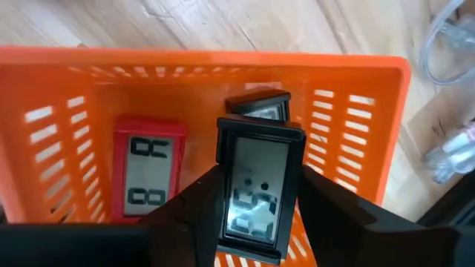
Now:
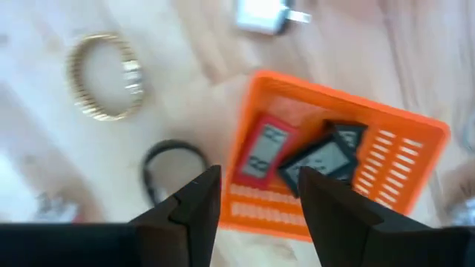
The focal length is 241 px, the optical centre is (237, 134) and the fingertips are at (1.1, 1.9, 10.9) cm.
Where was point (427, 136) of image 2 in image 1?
[380, 84]
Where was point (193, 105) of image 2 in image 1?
out of view
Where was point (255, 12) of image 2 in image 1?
out of view
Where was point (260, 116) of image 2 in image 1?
[115, 124]
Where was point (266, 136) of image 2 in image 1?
[139, 153]
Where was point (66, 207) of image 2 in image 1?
out of view
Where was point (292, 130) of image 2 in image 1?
[179, 131]
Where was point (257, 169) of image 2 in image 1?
[148, 204]
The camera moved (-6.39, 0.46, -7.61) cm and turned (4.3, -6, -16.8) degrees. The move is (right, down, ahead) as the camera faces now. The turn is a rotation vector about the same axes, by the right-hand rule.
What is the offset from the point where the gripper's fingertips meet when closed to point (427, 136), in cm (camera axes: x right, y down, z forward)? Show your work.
Match in image 1: (380, 84)
Lens distortion: small
With the camera's turn undone = (380, 84) rotated by (-4.3, 6, 16.8) degrees = (422, 149)
Disparity in y = 149 − 136 = 13 px
Pixels from centre = 149 − 134 = 15 px
Depth = (focal length × move down − pixels from centre × move ahead) ÷ disparity = (241 × 0.46 − 15 × (-7.61)) ÷ 13 = (110.86 − (-114.15)) ÷ 13 = 225.01 ÷ 13 = 17.3 cm
Right of the camera ≈ 13.8 cm
Down from the camera ≈ 0.2 cm
Offset = (right, down, depth) − fingertips = (13.8, 0.2, 17.3) − (1.1, 1.9, 10.9) = (12.7, -1.7, 6.4) cm
Is that point where the fingertips would close? no
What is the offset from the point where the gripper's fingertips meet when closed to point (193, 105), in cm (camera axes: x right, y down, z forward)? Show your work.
Match in image 1: out of view, so can't triangulate
Estimated depth ≈ 20.1 cm
Right of the camera = (x − centre x) × depth ÷ focal length = (193 − 237) × 20.1 ÷ 241 = -3.7 cm
Down from the camera = (y − centre y) × depth ÷ focal length = (105 − 134) × 20.1 ÷ 241 = -2.4 cm
Offset = (right, down, depth) − fingertips = (-3.7, -2.4, 20.1) − (1.1, 1.9, 10.9) = (-4.8, -4.3, 9.2) cm
Is that point where the fingertips would close? no
